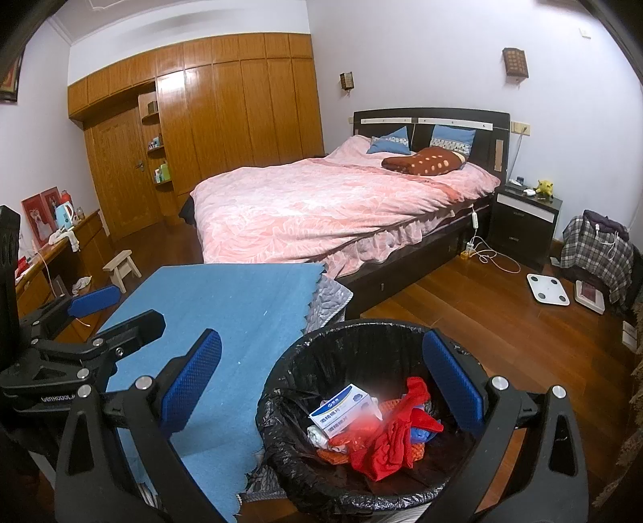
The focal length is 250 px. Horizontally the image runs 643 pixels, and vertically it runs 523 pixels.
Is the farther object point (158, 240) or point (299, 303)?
point (158, 240)

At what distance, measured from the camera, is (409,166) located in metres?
1.437

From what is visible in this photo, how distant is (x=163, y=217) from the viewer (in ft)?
9.624

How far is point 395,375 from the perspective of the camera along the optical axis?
0.425 m

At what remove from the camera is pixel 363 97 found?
8.065ft

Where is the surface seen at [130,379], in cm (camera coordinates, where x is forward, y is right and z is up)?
(34.6, -39.3, -23.6)

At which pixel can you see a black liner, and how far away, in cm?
[322, 354], 40.9 cm

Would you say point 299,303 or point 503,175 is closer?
point 299,303

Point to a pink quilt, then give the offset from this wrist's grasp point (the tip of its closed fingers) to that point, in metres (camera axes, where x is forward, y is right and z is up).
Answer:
(330, 209), offset (0.853, 0.030, 0.255)

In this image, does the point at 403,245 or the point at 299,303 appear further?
the point at 403,245

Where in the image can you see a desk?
(48, 258)

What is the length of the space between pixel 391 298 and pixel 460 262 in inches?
23.84

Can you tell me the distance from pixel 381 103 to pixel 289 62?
162.8cm

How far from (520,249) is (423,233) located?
84.5 centimetres

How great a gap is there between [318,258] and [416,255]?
22.69 inches

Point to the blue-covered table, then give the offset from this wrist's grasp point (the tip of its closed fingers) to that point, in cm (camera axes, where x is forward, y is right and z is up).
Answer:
[241, 298], offset (43.0, -19.2, -4.5)

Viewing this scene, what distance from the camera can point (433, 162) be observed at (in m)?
1.454

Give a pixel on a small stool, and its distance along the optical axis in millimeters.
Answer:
(121,270), 1551 millimeters

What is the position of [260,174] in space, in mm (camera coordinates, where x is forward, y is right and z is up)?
(1796, -483, 694)

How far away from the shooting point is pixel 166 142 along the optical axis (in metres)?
2.360

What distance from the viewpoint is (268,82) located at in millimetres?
2675

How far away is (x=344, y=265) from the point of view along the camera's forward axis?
1.005 meters
